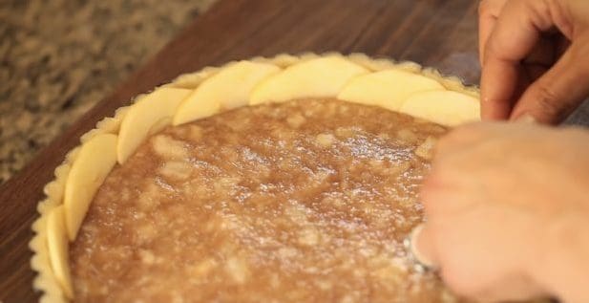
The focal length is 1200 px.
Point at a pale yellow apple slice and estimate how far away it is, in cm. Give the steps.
Position in the image: (307, 80)
Opposite edges: (250, 96), (365, 68)
Size in pixels = sqrt((365 - 250)^2 + (96 - 68)^2) = 118 px
Real size ≈ 5.8 cm
Depth = focal length * real size / size in pixels = 1200 * 5.8 / 118 = 59.0 cm
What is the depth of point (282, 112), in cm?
58.1
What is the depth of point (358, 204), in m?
0.526
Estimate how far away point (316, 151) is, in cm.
55.6
